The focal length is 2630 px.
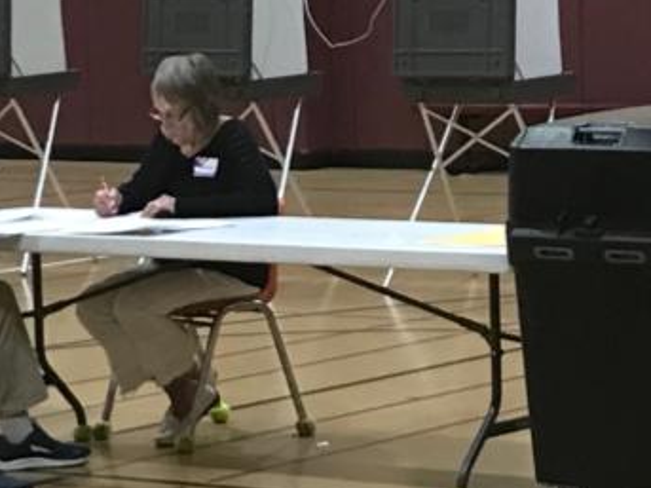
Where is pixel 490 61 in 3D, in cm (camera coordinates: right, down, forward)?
(76, -84, 1201)

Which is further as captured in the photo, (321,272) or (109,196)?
(321,272)

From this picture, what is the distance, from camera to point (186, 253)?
708 centimetres

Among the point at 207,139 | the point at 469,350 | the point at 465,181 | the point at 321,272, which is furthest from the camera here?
the point at 465,181

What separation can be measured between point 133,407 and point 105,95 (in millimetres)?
8849

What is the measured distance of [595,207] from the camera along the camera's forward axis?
618cm

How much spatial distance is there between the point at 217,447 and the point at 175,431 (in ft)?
0.44

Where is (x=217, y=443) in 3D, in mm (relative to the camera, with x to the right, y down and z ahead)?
(-322, 596, 7925)

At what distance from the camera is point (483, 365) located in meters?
9.15

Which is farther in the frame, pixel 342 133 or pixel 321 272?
pixel 342 133

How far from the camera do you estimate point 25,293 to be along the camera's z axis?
11.4 metres

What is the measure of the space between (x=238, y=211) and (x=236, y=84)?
4.83 m

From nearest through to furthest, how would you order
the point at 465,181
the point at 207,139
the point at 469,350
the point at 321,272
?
the point at 207,139 < the point at 469,350 < the point at 321,272 < the point at 465,181

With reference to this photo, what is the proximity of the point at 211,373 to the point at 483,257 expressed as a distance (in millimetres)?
1611

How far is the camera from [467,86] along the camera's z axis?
1194 cm

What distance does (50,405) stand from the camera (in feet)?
28.4

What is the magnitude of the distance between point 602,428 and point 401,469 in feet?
4.03

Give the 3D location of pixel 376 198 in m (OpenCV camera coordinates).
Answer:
(0.29, -0.25, 14.67)

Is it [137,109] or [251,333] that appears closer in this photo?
[251,333]

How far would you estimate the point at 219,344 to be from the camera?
984 centimetres

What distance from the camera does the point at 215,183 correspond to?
7.76 m

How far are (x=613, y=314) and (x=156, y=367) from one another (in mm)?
1983

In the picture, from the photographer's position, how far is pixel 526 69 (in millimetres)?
12303
